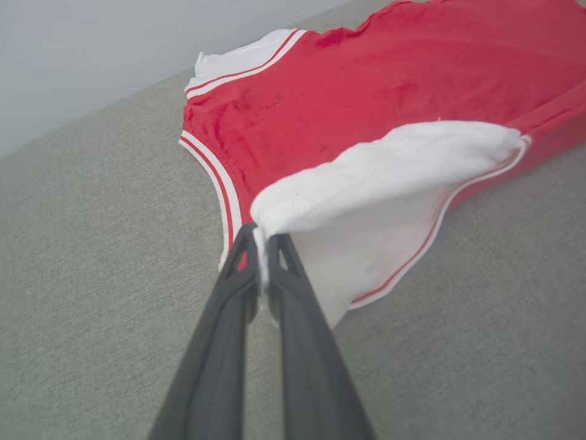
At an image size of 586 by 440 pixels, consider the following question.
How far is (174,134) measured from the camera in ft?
1.00

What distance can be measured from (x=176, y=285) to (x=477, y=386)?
0.20 meters

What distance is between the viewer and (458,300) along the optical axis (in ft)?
0.64

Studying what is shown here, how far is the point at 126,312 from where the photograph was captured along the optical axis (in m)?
0.21

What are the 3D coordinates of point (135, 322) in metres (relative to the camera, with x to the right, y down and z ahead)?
(-0.110, 0.072, 0.203)

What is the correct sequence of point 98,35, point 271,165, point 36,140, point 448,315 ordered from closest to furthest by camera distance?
point 448,315
point 271,165
point 36,140
point 98,35

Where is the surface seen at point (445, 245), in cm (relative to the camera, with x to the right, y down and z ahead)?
(10.3, 1.7, 20.9)

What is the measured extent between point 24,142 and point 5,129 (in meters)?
0.04

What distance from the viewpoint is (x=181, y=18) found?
0.47 metres

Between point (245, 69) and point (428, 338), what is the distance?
1.029 ft

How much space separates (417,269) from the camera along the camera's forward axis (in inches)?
8.00

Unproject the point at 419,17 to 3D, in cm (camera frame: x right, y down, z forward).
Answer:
(14.3, -23.0, 33.4)

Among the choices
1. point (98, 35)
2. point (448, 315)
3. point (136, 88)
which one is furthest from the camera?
point (136, 88)

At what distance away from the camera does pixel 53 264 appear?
24.1cm

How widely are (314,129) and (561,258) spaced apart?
8.03 inches

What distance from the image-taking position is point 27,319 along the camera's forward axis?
0.22m

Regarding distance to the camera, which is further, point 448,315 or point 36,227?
point 36,227

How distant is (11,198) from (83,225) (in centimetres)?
13.6

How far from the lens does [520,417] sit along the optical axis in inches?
6.60

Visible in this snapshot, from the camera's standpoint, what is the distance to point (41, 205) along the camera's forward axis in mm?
284

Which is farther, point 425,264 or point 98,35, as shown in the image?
point 98,35

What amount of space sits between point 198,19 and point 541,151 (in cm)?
52.6

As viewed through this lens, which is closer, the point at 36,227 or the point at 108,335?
the point at 108,335
